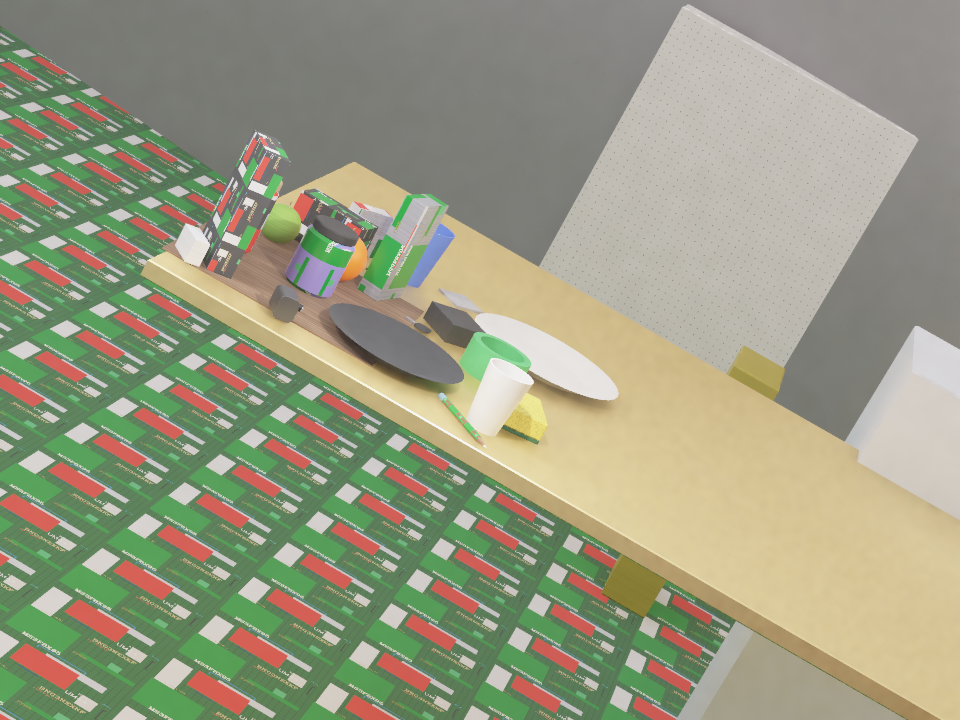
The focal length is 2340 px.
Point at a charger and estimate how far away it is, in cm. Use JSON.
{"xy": [284, 303], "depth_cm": 329.9}
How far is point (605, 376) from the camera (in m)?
3.838
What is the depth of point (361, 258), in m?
3.599
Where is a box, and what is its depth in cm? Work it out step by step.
Location: (451, 324)
Endpoints: (432, 301), (468, 341)
Apparent span = √((468 - 432)² + (341 - 301)²) = 54 px
Physical span ≈ 8.9 cm
Distance = focal length · physical span / apparent span = 2340 · 8.9 / 54 = 385.7 cm
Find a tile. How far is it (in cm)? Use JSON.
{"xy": [460, 301], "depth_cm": 387.2}
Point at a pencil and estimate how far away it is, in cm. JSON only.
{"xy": [461, 419], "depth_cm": 329.7}
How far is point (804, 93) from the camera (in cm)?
646.1
